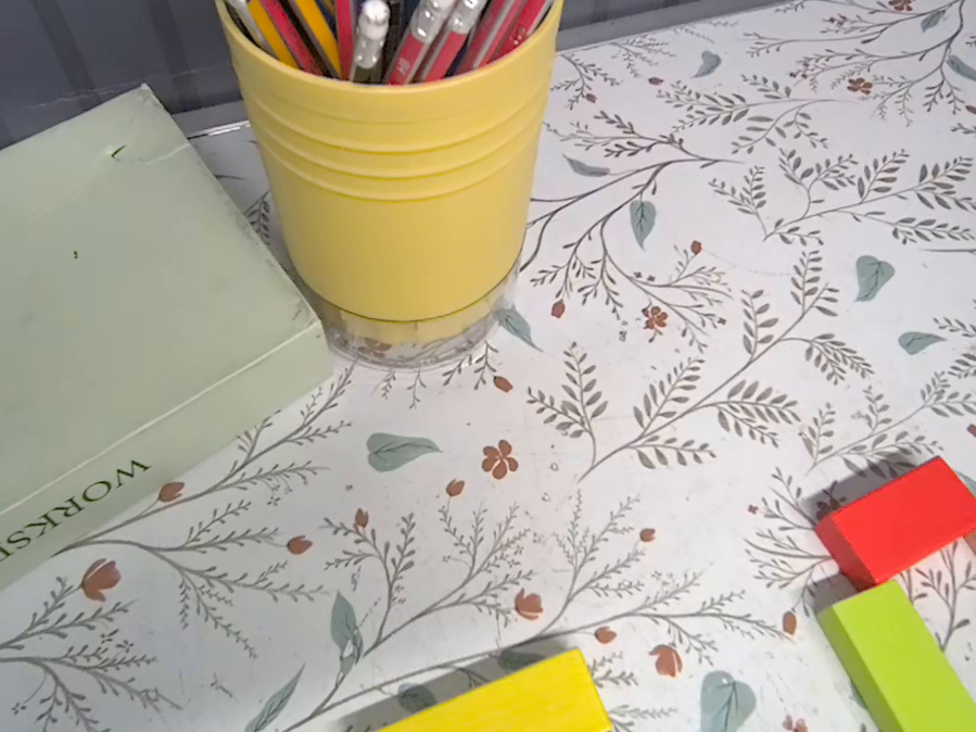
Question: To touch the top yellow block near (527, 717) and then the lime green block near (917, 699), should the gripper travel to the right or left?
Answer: right

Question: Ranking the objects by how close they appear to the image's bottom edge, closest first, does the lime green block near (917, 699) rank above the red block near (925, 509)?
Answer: yes

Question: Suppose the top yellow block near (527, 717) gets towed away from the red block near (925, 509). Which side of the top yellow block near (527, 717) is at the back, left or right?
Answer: right

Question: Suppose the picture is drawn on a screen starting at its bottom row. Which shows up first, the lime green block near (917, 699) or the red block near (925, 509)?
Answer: the lime green block

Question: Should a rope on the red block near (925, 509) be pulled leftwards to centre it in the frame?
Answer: yes

